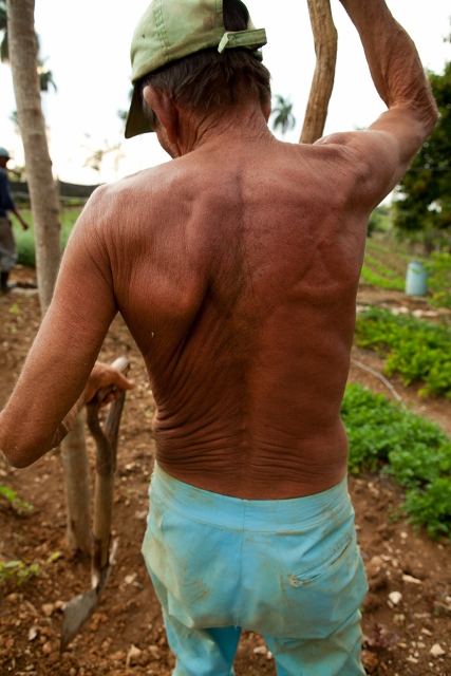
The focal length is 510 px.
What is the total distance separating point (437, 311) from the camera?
10.9 m

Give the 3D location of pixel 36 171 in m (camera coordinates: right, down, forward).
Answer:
(-0.84, -0.74, 2.28)

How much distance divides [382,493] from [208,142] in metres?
3.19

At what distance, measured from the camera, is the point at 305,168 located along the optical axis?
3.81 feet

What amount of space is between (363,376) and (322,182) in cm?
542

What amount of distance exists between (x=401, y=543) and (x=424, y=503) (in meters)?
0.32

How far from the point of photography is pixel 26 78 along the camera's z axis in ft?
7.14

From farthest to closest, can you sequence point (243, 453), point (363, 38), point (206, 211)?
1. point (363, 38)
2. point (243, 453)
3. point (206, 211)

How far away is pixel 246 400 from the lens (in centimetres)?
124

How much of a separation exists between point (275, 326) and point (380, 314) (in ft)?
26.4

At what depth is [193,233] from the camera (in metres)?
1.08

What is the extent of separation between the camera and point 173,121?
48.6 inches

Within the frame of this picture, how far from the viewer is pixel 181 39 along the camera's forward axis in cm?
114

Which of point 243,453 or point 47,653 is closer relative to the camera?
point 243,453

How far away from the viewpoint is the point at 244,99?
1182 millimetres

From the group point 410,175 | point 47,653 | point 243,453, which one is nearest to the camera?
point 243,453

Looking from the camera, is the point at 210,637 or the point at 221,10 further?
the point at 210,637

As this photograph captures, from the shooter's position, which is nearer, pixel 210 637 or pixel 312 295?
pixel 312 295

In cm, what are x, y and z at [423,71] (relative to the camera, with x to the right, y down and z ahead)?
(63, -85, 162)

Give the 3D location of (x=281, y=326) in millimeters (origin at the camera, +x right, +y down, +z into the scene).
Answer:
(128, -25, 1165)

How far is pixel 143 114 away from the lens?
141cm

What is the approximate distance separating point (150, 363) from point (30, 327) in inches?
203

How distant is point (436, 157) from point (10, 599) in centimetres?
1245
